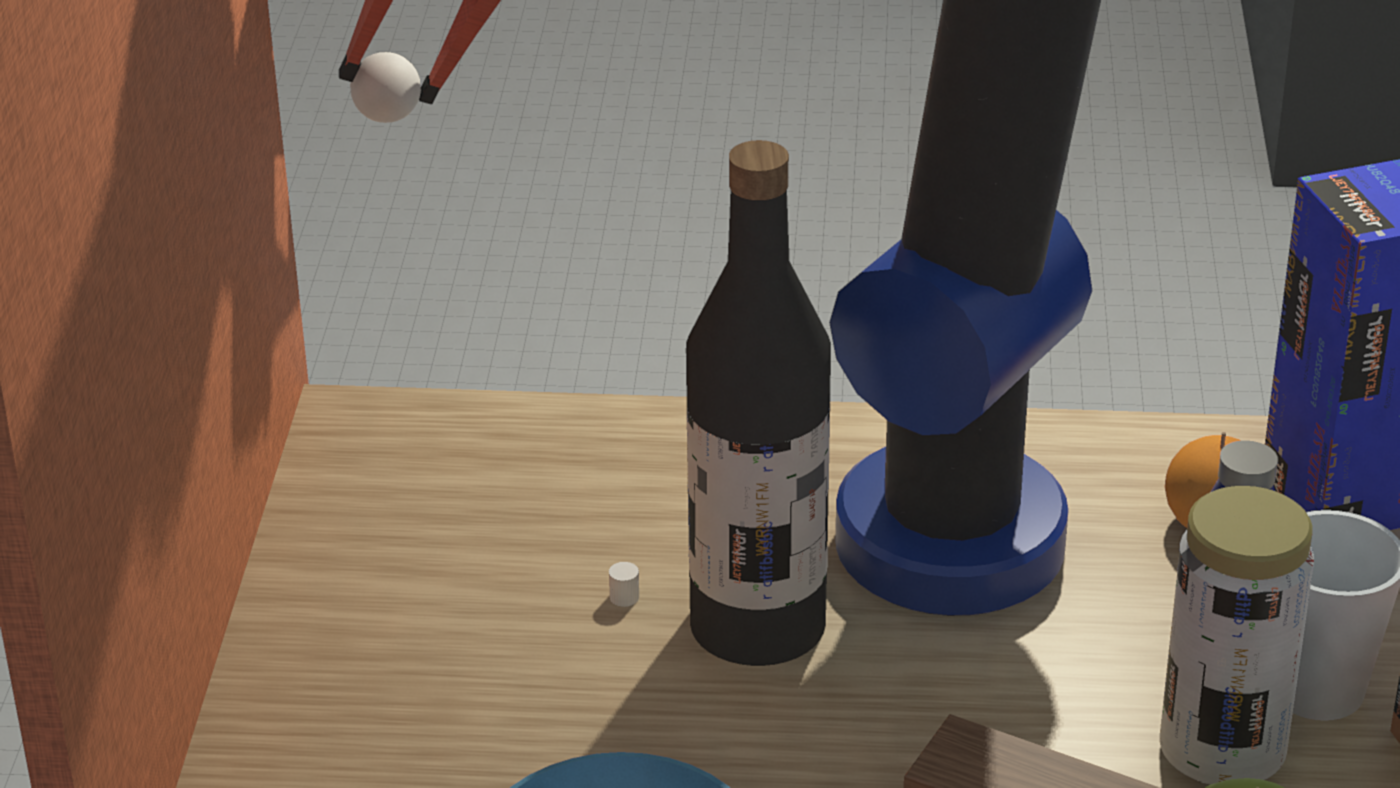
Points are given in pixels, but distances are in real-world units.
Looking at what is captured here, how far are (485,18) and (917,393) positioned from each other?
1.225ft

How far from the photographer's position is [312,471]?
174.5 cm

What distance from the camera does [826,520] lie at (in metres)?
1.572

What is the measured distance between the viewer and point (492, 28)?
3.596 metres

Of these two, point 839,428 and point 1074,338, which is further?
point 1074,338

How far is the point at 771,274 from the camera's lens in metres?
1.476

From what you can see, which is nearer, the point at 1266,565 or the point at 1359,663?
the point at 1266,565

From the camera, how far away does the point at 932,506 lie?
1616mm

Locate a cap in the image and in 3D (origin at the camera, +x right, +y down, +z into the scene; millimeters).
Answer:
[624,584], at (-42, 106, 1628)

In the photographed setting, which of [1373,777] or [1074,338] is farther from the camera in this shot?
[1074,338]

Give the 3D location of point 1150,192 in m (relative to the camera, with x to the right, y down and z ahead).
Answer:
(0.505, -0.226, 3.263)

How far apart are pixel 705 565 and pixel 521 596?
130 mm

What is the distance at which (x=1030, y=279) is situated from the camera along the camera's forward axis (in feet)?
5.048

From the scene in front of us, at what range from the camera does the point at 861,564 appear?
5.368 ft

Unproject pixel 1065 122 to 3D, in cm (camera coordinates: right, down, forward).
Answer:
(18.5, -13.8, 147.6)

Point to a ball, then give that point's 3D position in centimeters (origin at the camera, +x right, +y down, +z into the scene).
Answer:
[385, 87], at (-18.9, -18.4, 175.3)

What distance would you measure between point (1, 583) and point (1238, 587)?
0.592 metres

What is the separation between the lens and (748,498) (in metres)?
1.529

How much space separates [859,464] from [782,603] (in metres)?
0.143
